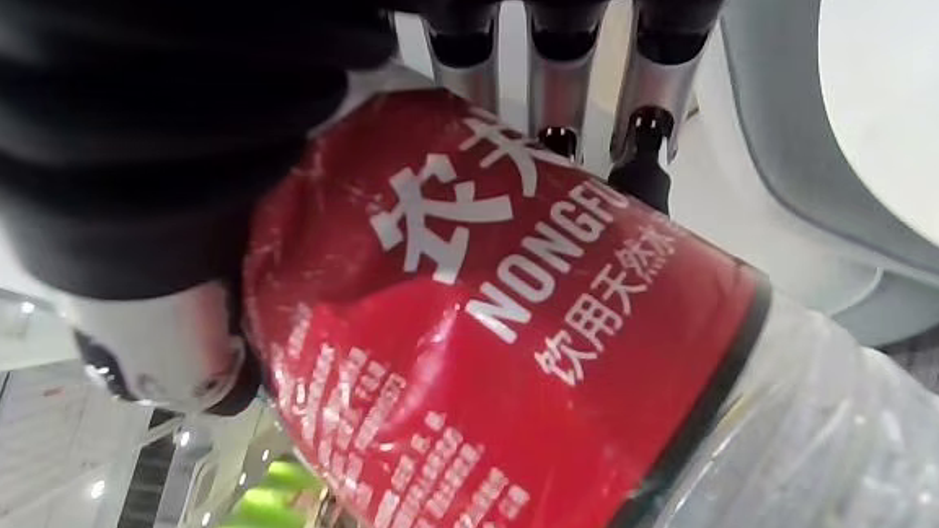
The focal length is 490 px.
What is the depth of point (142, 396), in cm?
8.6
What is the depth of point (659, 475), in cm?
6.6
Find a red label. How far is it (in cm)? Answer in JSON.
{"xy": [493, 336], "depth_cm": 7.2}
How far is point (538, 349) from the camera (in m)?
0.07
